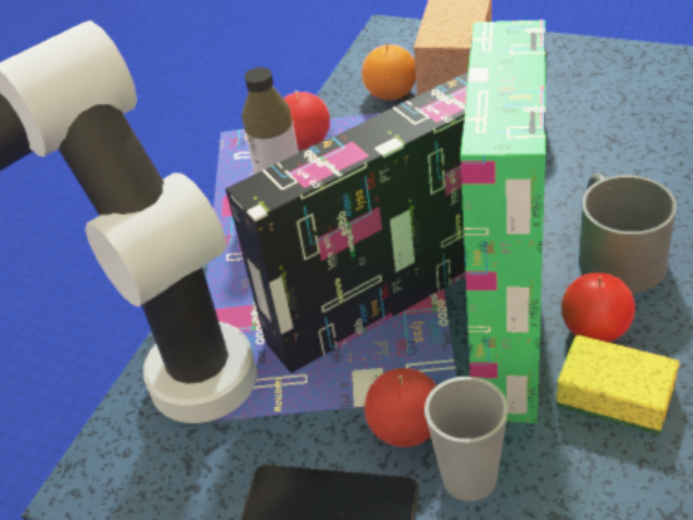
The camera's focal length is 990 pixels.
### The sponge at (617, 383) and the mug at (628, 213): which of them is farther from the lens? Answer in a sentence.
Ranking the sponge at (617, 383) and the mug at (628, 213) by depth, the farther comes out as the mug.

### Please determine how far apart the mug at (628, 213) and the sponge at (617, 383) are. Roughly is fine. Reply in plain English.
Straight-line distance, the mug at (628, 213) to the sponge at (617, 383): 23 centimetres.

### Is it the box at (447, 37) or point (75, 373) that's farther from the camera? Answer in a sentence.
Comparing point (75, 373) and the box at (447, 37), the more distant object is point (75, 373).

